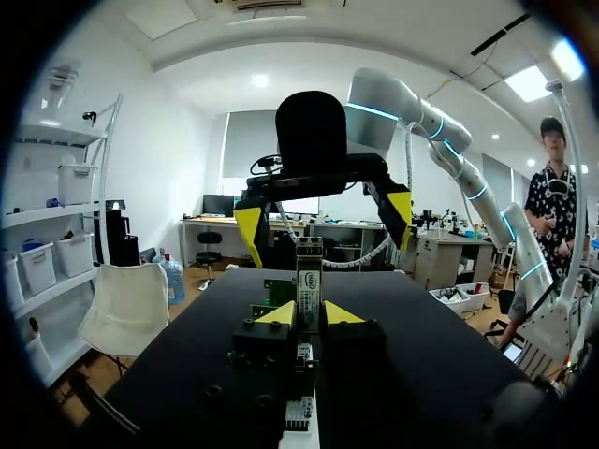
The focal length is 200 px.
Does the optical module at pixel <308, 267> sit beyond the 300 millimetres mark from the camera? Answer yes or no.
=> no
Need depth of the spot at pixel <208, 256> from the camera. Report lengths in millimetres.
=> about 1999 millimetres
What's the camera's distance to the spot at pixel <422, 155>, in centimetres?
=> about 283.1 centimetres
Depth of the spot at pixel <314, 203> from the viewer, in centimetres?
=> about 289.0 centimetres
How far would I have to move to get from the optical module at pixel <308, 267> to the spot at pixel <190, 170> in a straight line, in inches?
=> about 124.6 inches
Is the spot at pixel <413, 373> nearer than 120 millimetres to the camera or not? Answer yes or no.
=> no
